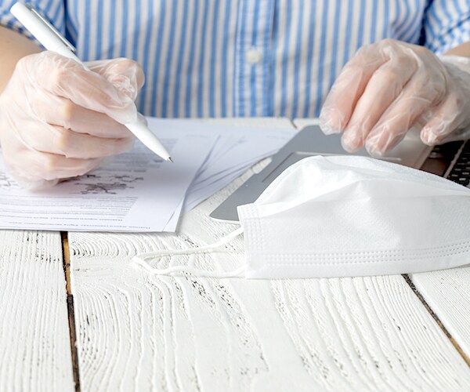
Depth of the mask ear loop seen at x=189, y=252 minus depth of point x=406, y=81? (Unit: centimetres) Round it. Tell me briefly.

My estimate is -13 centimetres.

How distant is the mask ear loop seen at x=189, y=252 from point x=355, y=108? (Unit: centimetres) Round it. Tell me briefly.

They're about 20 centimetres apart.

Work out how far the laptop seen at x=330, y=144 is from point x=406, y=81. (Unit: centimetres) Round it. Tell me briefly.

Best guess: 11 centimetres.

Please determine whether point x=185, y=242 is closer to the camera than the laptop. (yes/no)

Yes.

